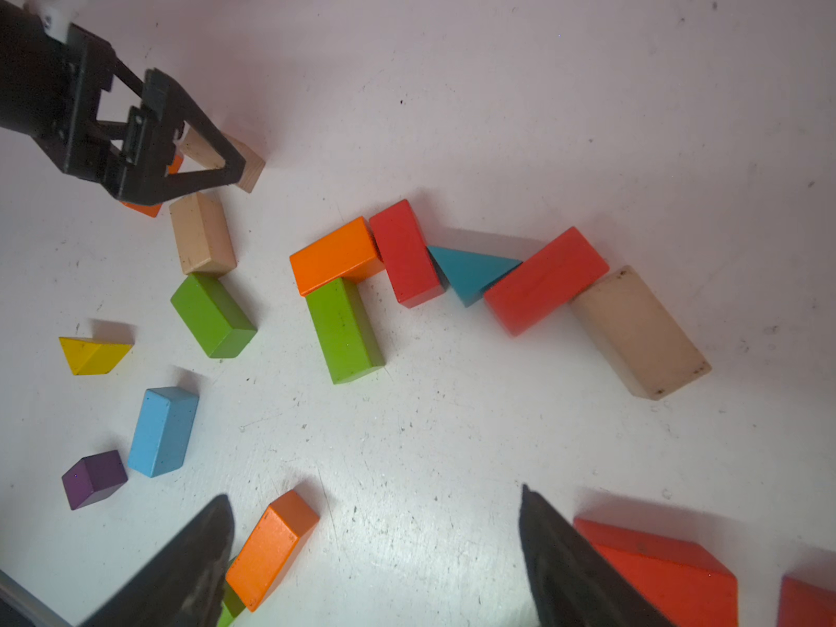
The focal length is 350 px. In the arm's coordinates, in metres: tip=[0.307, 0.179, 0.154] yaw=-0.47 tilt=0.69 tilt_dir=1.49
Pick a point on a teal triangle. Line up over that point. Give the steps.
Teal triangle: at (471, 270)
Going straight down, the gripper lands at: (449, 434)
Offset right in the image ≈ 0.019 m
Offset up in the image ≈ 0.094 m
Image right, in the arm's axes = (cos(yaw), sin(yaw)) = (cos(-0.47), sin(-0.47)) = (0.892, -0.453)
Image up, in the arm's axes = (-sin(yaw), cos(yaw)) = (0.453, 0.892)
Move = offset right · image right + offset up · image up = 0.019 · (0.892, -0.453) + 0.094 · (0.453, 0.892) = (0.060, 0.075) m
Goal = tip + move = (0.307, 0.179) + (0.060, 0.075) = (0.367, 0.254) m
Length of the move = √(0.060² + 0.075²) = 0.096 m
Lined up already (within 0.02 m)? 0.096 ≥ 0.02, so no
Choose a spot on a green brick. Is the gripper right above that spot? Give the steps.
Green brick: at (352, 356)
Going straight down, the gripper lands at: (449, 434)
Offset right in the image ≈ -0.056 m
Offset up in the image ≈ 0.047 m
Image right, in the arm's axes = (cos(yaw), sin(yaw)) = (cos(-0.47), sin(-0.47)) = (0.892, -0.453)
Image up, in the arm's axes = (-sin(yaw), cos(yaw)) = (0.453, 0.892)
Move = offset right · image right + offset up · image up = -0.056 · (0.892, -0.453) + 0.047 · (0.453, 0.892) = (-0.029, 0.067) m
Goal = tip + move = (0.307, 0.179) + (-0.029, 0.067) = (0.278, 0.246) m
Length of the move = √((-0.029)² + 0.067²) = 0.073 m
Lined up (within 0.02 m)? 0.073 ≥ 0.02, so no
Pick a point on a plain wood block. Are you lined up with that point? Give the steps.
Plain wood block: at (638, 336)
Going straight down, the gripper lands at: (449, 434)
Offset right in the image ≈ 0.101 m
Offset up in the image ≈ 0.055 m
Image right, in the arm's axes = (cos(yaw), sin(yaw)) = (cos(-0.47), sin(-0.47)) = (0.892, -0.453)
Image up, in the arm's axes = (-sin(yaw), cos(yaw)) = (0.453, 0.892)
Move = offset right · image right + offset up · image up = 0.101 · (0.892, -0.453) + 0.055 · (0.453, 0.892) = (0.115, 0.003) m
Goal = tip + move = (0.307, 0.179) + (0.115, 0.003) = (0.422, 0.182) m
Length of the move = √(0.115² + 0.003²) = 0.115 m
Lined up (within 0.02 m)? 0.115 ≥ 0.02, so no
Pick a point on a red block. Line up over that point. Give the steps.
Red block: at (565, 266)
Going straight down, the gripper lands at: (449, 434)
Offset right in the image ≈ 0.069 m
Offset up in the image ≈ 0.091 m
Image right, in the arm's axes = (cos(yaw), sin(yaw)) = (cos(-0.47), sin(-0.47)) = (0.892, -0.453)
Image up, in the arm's axes = (-sin(yaw), cos(yaw)) = (0.453, 0.892)
Move = offset right · image right + offset up · image up = 0.069 · (0.892, -0.453) + 0.091 · (0.453, 0.892) = (0.103, 0.050) m
Goal = tip + move = (0.307, 0.179) + (0.103, 0.050) = (0.410, 0.229) m
Length of the move = √(0.103² + 0.050²) = 0.114 m
Lined up already (within 0.02 m)? 0.114 ≥ 0.02, so no
